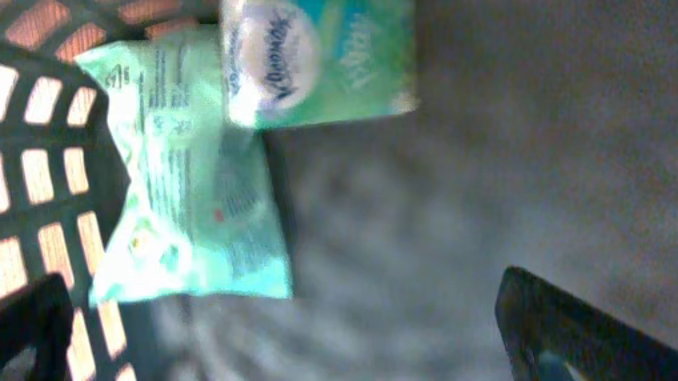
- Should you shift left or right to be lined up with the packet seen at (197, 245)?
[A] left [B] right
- [A] left
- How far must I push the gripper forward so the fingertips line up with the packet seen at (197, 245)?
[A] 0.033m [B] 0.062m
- [B] 0.062m
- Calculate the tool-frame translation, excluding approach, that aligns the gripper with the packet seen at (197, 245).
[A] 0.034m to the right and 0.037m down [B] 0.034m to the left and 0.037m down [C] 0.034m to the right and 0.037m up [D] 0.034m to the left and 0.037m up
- [B] 0.034m to the left and 0.037m down
